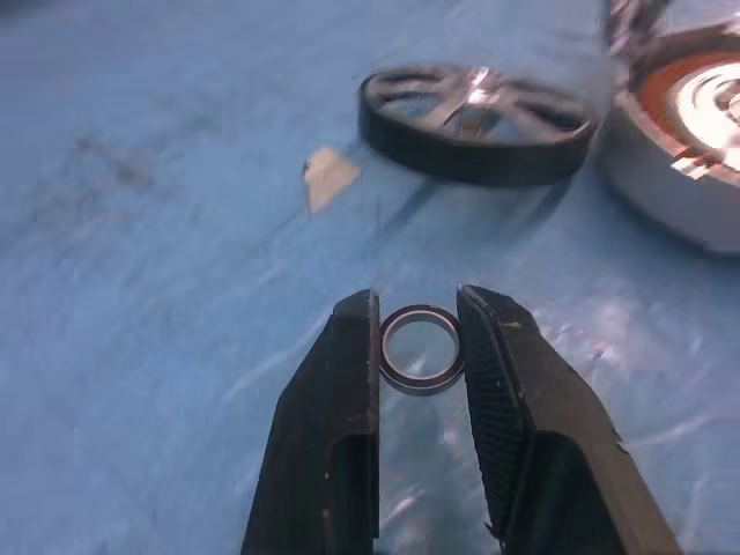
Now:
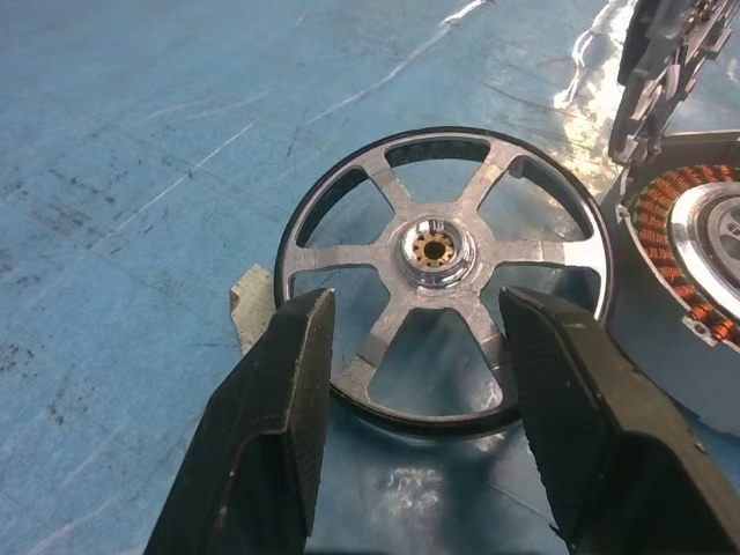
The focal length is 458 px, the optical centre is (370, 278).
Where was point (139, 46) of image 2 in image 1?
[243, 24]
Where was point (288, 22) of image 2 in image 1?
out of view
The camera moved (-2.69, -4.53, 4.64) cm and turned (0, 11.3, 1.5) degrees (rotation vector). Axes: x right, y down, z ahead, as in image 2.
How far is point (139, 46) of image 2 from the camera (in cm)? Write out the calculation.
In image 1: (243, 24)
Lens distortion: small
Without the rotation = (243, 24) rotated by (0, -11.3, -1.5) degrees = (131, 8)
Disparity in y = 8 − 46 = -38 px
Pixels from centre = 8 − 278 = -270 px
Depth = (focal length × move down − pixels from centre × move ahead) ÷ disparity = (458 × (-4.53) − (-270) × 4.64) ÷ (-38) = (-2074.74 − (-1252.8)) ÷ (-38) = -821.94 ÷ (-38) = 21.6 cm
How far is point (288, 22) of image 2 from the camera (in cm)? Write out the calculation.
In image 1: out of view, so can't triangulate
Estimated depth ≈ 22.9 cm
